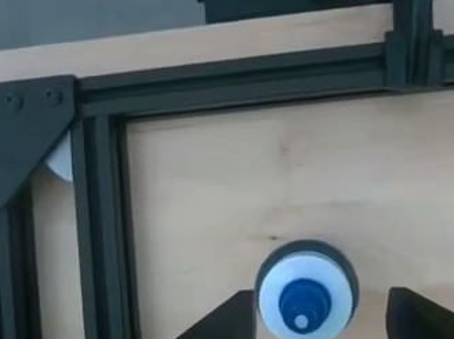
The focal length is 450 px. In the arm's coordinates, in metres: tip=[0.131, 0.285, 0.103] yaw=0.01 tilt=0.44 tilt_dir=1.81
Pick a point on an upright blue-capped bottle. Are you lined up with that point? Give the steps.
Upright blue-capped bottle: pixel (305, 294)
Spot straight below the gripper: (328, 301)
Gap right in the picture ≈ -0.006 m
Gap up in the picture ≈ 0.002 m
Picture right, in the arm's axes = (cos(yaw), sin(yaw)) = (cos(0.01), sin(0.01)) = (1.000, 0.010)
Picture up, in the arm's axes = (-sin(yaw), cos(yaw)) = (-0.010, 1.000)
Move = gap right · picture right + gap up · picture up = -0.006 · (1.000, 0.010) + 0.002 · (-0.010, 1.000) = (-0.006, 0.002) m
Goal = tip + move = (0.131, 0.285) + (-0.006, 0.002) = (0.125, 0.287) m
Distance to move = √((-0.006)² + 0.002²) = 0.006 m
Lined up (within 0.02 m)? 0.006 < 0.02, so yes
